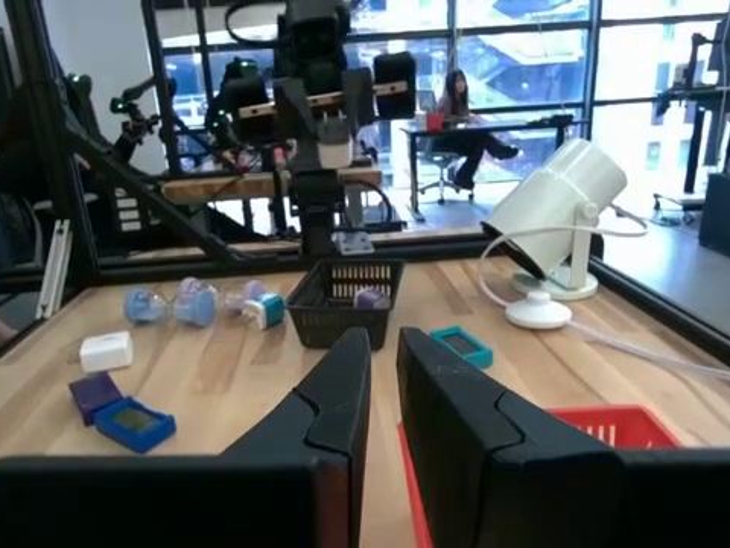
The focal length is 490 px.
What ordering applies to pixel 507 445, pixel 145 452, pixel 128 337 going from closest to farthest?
pixel 507 445 → pixel 145 452 → pixel 128 337

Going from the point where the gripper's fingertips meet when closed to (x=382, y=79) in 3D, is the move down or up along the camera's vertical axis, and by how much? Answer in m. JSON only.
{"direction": "up", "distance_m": 0.211}

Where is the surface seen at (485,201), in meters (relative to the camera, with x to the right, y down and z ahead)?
(1.012, -0.609, 4.187)

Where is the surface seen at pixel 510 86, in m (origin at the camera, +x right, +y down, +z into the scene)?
(1.294, -1.680, 4.427)

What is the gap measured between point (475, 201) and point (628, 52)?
1.97m

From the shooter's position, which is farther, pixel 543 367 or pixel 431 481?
pixel 543 367

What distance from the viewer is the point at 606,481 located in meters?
0.04

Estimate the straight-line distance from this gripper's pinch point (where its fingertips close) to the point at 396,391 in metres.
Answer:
0.34

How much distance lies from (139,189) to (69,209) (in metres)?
0.11

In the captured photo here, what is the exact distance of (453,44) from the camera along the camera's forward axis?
4320 mm

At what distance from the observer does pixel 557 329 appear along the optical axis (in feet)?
1.75

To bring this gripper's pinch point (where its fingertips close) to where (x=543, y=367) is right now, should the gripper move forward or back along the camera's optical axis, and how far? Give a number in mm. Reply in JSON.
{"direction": "forward", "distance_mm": 355}

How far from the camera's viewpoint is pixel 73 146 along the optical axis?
67.1 cm

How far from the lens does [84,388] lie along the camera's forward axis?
1.412 feet

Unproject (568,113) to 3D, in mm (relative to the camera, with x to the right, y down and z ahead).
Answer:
(1820, -1442, 4469)

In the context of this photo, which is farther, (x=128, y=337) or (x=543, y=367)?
(x=128, y=337)

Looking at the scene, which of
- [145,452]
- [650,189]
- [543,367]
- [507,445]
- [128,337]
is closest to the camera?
[507,445]

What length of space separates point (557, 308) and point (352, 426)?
53.0 centimetres

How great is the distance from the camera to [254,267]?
29.69 inches

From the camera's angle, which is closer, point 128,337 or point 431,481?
point 431,481

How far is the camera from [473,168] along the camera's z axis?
3976mm

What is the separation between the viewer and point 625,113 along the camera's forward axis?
4509 millimetres

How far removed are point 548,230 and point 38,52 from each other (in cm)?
69.3

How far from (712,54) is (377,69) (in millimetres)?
3924

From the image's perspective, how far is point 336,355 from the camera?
89mm

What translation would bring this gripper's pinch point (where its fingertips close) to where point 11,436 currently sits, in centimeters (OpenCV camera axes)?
(-30.1, 11.8, 28.6)

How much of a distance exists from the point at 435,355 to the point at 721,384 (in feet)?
1.46
